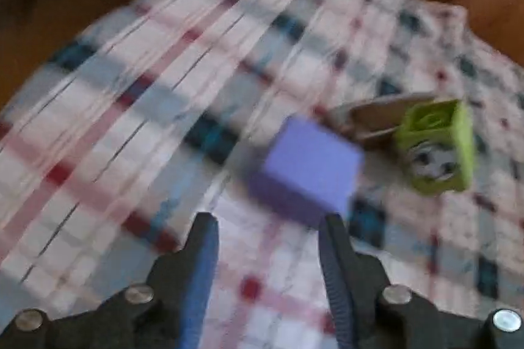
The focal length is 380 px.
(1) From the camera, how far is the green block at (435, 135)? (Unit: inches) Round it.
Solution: 7 in from the camera.
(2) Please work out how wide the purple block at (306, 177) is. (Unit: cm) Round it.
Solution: Close to 4 cm.
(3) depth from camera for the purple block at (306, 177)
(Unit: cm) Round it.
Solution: Depth: 15 cm.
